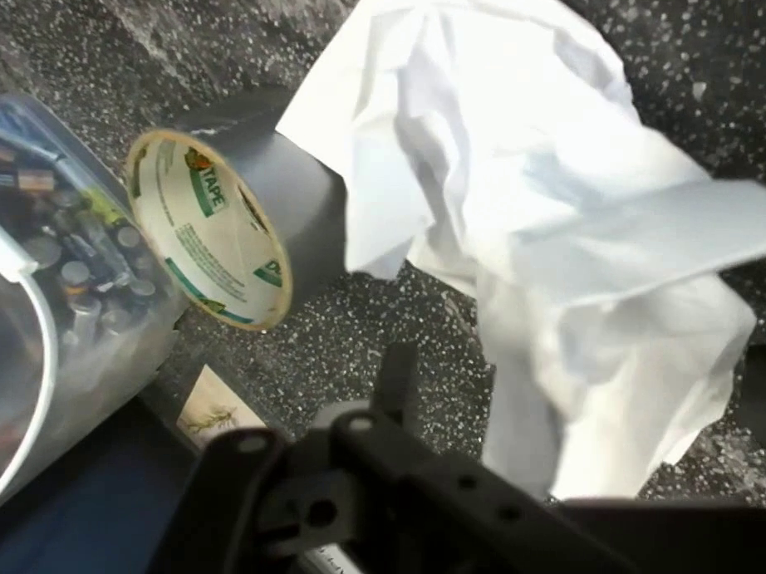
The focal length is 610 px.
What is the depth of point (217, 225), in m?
0.28
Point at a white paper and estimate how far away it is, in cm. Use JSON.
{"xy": [461, 107], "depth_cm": 15.7}
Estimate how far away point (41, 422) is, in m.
0.29
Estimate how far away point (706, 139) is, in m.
0.16
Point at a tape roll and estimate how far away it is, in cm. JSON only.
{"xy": [210, 232], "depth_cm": 27.8}
